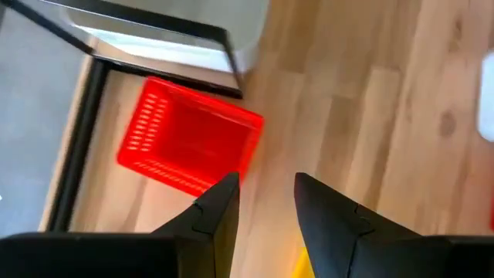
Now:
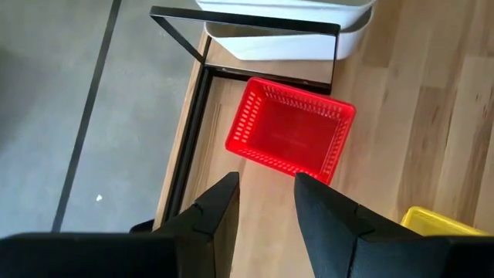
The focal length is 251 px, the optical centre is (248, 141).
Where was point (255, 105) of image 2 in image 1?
[157, 108]
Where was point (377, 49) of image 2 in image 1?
[293, 53]
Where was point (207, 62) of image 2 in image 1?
[96, 54]
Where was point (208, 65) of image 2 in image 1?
[98, 56]
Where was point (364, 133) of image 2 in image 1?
[277, 144]
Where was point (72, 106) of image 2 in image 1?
out of view
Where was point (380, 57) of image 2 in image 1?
[295, 61]
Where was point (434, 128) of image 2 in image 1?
[343, 140]
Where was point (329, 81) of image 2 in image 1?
[237, 87]
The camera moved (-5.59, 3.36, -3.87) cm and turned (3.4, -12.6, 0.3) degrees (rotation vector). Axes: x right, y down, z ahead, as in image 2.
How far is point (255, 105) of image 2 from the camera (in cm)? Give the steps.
In image 1: (157, 108)
Lens distortion: small
With the camera's turn undone = (157, 108) rotated by (-3.4, 12.6, -0.3) degrees = (216, 125)
Disparity in x = 216 - 255 = -39 px
Pixels from centre = 216 - 248 = -32 px
Depth = (focal length * move right - pixels from centre * move ahead) / disparity = (251 * (-5.59) - (-32) * (-3.87)) / (-39) = (-1403.09 - 123.84) / (-39) = -1526.93 / (-39) = 39.2 cm
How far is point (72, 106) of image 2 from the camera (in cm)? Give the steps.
In image 1: out of view, so can't triangulate
Estimated depth: about 168.0 cm
